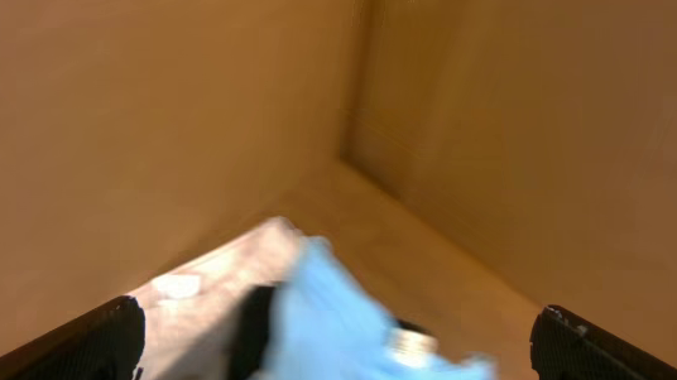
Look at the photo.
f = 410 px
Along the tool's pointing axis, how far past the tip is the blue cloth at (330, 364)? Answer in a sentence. The fingertips would come level with the blue cloth at (330, 364) after a forward move of 9.3 cm.
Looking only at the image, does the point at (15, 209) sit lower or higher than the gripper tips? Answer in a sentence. The point at (15, 209) is higher in the image.
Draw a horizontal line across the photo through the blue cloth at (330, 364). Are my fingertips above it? Yes.
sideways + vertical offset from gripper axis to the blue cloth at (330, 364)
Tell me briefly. It's 0.6 cm left and 12.9 cm down.
